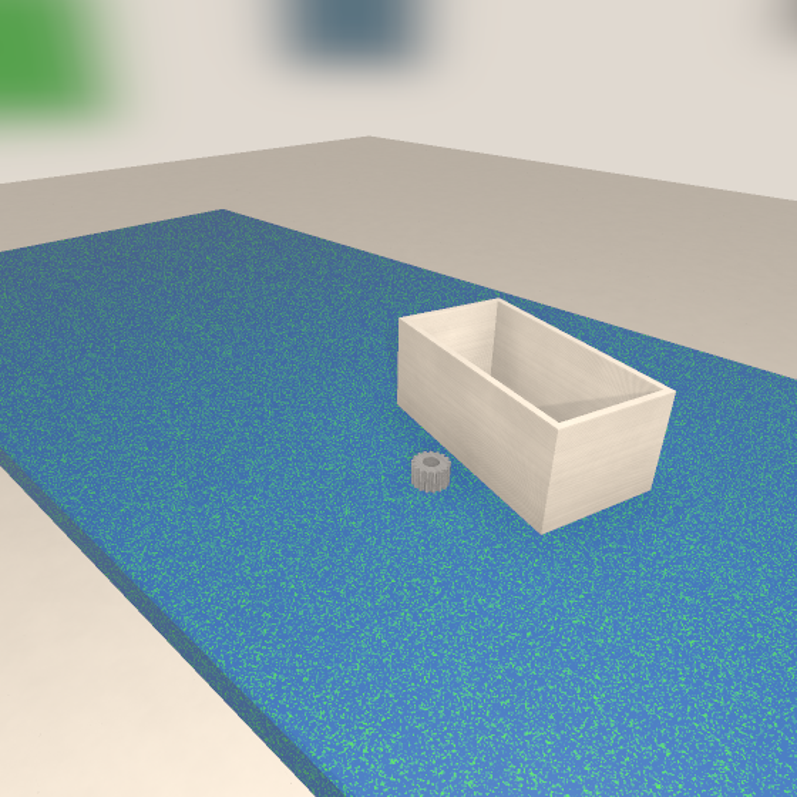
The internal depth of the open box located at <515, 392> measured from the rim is 2.9 inches.
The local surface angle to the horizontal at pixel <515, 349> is 90°.
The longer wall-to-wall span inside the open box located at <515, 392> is 6.8 inches.
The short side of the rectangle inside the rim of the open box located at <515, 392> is 3.4 inches.
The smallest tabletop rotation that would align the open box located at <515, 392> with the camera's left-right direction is 61°.
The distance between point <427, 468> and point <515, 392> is 5.8 inches.
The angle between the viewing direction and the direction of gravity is 61°.
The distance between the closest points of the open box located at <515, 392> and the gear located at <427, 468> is 0.7 inches.
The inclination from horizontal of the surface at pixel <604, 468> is 90°.
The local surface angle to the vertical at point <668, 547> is 90°.
